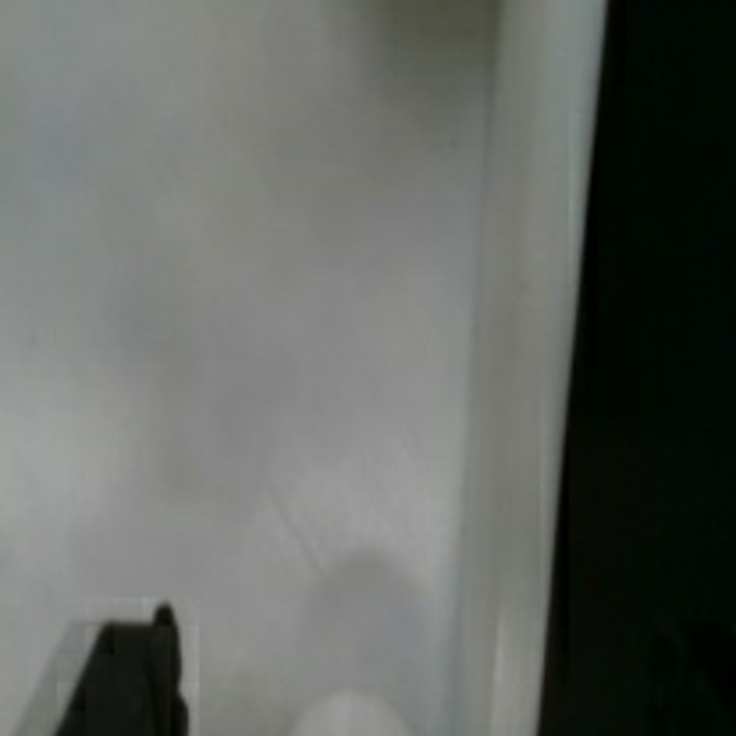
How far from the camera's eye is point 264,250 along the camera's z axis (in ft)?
0.301

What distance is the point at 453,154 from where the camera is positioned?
0.089 metres

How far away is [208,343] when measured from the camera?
0.311 ft

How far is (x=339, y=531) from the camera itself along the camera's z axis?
0.100 m

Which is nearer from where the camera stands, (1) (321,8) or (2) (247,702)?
(1) (321,8)

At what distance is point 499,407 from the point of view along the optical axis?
0.314ft

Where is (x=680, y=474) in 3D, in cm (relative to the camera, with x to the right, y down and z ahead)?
(4.9, 0.9, 8.8)

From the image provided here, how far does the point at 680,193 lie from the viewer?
81 mm

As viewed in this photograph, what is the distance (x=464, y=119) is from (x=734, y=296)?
43mm

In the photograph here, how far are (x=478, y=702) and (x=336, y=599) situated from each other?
29 mm

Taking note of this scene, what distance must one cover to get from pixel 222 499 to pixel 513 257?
5.5 centimetres

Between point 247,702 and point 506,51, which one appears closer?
point 506,51

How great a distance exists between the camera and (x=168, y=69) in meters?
0.087

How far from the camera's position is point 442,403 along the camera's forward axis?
0.096 meters

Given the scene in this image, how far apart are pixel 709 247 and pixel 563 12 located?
2.9 centimetres

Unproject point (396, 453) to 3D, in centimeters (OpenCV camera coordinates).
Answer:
(0.5, 0.8, 9.8)

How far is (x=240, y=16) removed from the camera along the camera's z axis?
86mm

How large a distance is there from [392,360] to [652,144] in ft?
0.141

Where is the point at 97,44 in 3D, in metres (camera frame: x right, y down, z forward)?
(-0.041, -0.028, 0.087)
